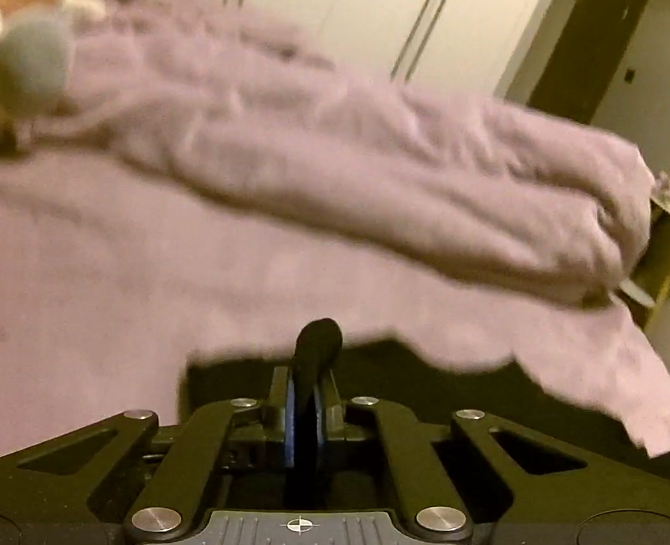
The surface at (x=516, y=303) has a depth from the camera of 24.4 in.
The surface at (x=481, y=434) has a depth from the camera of 3.5 in.
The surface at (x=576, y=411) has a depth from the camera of 16.6 in.
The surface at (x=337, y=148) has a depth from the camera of 23.6 in.
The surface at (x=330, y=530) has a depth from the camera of 2.4 in.
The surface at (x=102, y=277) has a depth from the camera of 13.0 in.
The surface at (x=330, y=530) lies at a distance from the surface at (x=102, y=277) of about 12.7 in.
